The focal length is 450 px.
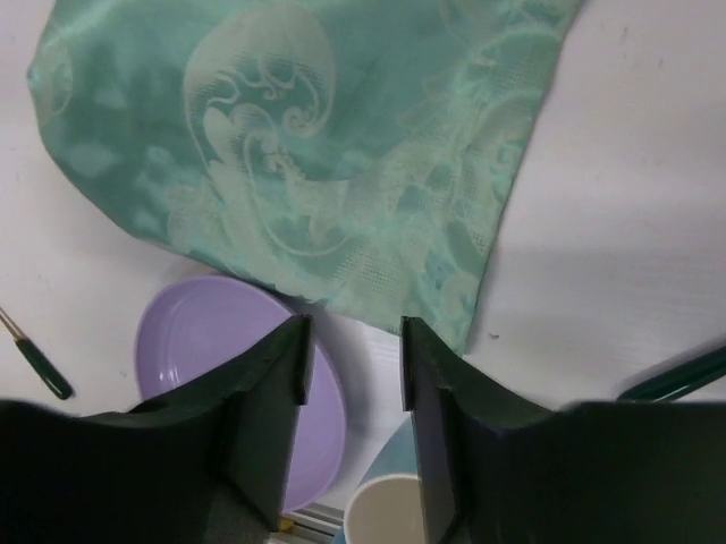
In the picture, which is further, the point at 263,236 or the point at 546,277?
the point at 263,236

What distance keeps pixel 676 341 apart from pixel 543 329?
67 mm

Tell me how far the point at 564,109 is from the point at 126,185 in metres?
0.282

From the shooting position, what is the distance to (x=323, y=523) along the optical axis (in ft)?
1.203

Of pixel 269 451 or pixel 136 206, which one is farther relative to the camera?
pixel 136 206

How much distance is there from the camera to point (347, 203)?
283mm

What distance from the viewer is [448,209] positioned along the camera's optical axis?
26.1 cm

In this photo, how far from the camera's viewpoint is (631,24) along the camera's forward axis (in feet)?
0.689

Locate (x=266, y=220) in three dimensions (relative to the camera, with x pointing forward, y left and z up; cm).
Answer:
(30.4, 7.3, 3.3)

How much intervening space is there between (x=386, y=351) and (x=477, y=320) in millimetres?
68

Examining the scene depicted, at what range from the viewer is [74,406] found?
466mm

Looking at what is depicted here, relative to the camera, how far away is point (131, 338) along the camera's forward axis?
1.331ft

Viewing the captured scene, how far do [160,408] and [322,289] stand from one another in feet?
0.738

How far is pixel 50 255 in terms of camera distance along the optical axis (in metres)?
0.422

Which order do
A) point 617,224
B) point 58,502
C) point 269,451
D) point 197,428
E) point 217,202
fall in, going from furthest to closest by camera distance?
point 217,202, point 617,224, point 269,451, point 197,428, point 58,502

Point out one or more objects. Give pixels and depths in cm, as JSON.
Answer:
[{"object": "plate", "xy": [204, 329], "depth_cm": 35.9}]

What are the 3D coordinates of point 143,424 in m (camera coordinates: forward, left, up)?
(0.059, 0.031, -0.021)

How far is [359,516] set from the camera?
0.714 ft
